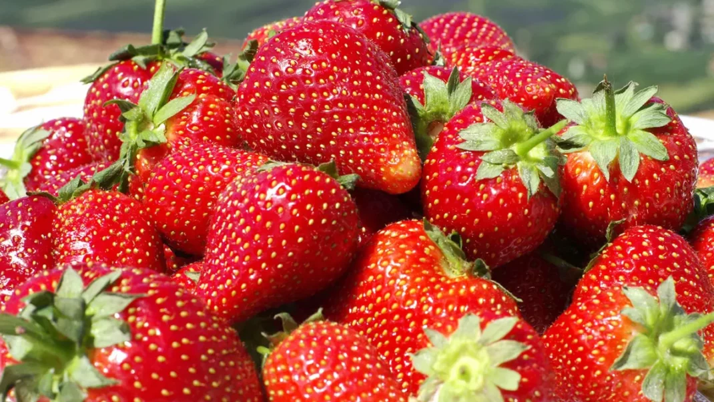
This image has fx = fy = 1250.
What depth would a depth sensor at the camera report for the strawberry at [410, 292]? 253 millimetres
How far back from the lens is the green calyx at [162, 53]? 332 millimetres
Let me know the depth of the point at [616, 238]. 273 millimetres
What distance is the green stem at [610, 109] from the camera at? 274 millimetres
